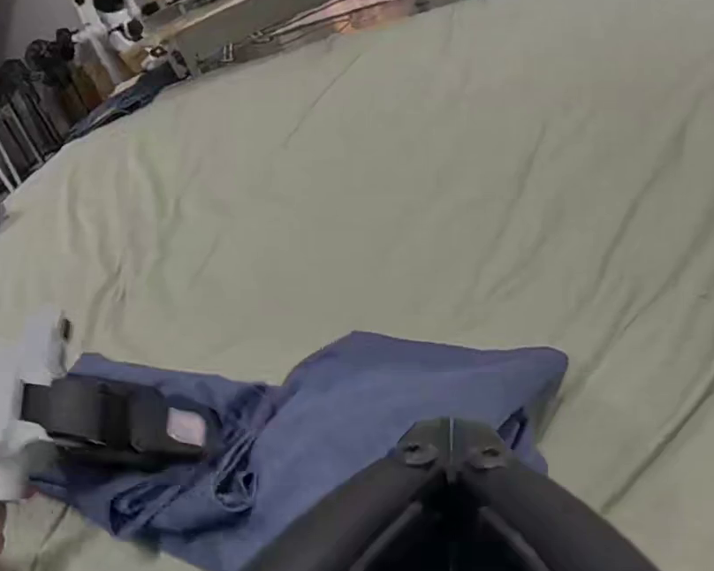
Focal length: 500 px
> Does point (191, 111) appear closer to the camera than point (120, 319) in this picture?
No
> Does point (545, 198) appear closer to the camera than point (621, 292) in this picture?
No
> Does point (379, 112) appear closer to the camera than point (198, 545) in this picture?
No
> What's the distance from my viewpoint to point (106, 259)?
59.3 centimeters
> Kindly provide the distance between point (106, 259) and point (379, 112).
39.2 centimeters
